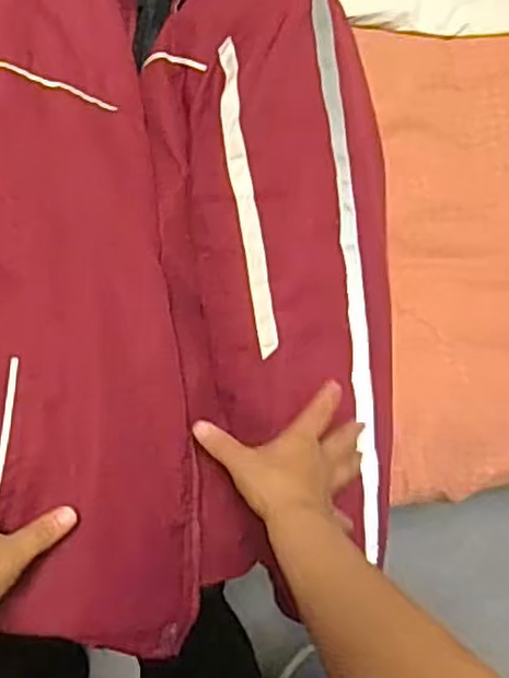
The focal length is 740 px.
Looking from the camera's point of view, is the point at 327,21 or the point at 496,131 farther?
the point at 496,131

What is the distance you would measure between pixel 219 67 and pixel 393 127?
214 millimetres

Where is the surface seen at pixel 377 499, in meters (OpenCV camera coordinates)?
(0.107, 0.141, 0.711)

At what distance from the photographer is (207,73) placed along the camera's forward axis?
0.67 meters

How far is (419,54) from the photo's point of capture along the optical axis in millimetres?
821

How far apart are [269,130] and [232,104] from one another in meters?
0.04

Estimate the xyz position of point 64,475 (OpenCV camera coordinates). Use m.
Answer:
(-0.156, 0.108, 0.600)

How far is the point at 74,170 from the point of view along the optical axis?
0.61m

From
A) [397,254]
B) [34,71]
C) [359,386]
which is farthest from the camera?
[397,254]

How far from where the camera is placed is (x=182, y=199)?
668 millimetres

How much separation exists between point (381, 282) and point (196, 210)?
0.20 metres

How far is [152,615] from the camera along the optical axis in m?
0.66

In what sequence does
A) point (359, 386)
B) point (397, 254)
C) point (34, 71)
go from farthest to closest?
point (397, 254), point (359, 386), point (34, 71)

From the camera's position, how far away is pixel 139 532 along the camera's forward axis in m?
0.63

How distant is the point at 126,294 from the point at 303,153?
0.21 m

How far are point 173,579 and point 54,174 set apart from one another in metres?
0.37

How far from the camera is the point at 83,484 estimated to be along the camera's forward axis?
60.6cm

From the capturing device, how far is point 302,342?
2.182 feet

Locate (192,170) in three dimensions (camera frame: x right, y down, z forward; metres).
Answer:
(-0.058, -0.157, 0.664)

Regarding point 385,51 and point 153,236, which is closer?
point 153,236

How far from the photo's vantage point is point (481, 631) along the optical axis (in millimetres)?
1388

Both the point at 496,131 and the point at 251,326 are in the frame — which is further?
the point at 496,131

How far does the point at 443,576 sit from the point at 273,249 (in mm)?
906
